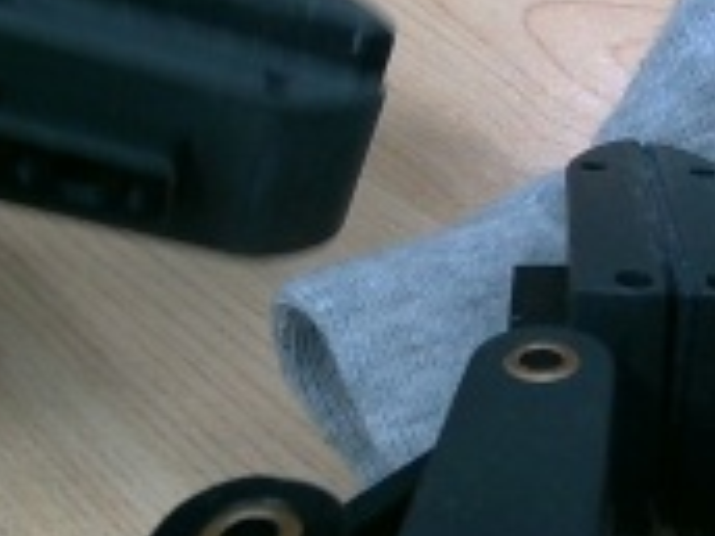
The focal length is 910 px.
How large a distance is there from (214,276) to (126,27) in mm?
66

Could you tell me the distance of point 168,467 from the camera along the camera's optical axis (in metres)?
0.141

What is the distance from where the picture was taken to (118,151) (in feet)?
0.320

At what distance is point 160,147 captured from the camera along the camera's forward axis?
9.8 centimetres

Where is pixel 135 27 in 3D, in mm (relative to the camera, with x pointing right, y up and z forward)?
(-22, 25, 97)

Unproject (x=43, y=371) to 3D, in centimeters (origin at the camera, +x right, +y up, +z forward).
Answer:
(-4.8, -1.6, 15.9)

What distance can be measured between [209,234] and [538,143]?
0.066 metres

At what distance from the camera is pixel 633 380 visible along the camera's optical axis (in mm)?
73

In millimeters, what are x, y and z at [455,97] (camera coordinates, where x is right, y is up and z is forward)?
(18, 31, 162)

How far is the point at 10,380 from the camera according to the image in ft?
0.527

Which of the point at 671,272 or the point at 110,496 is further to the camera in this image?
the point at 110,496

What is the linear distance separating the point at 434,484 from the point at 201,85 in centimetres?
5.2

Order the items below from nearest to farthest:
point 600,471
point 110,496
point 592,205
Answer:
point 600,471
point 592,205
point 110,496

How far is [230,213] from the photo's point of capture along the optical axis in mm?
102

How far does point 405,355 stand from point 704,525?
0.106ft

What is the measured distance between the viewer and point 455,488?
5.7cm

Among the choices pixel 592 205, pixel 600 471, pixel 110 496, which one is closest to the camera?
pixel 600 471

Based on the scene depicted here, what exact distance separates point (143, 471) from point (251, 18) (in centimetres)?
7.5

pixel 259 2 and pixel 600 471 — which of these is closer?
pixel 600 471

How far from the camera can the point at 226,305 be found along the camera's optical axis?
154mm

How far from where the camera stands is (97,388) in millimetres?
153

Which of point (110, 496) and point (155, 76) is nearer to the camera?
point (155, 76)

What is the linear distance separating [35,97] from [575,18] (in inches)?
4.05
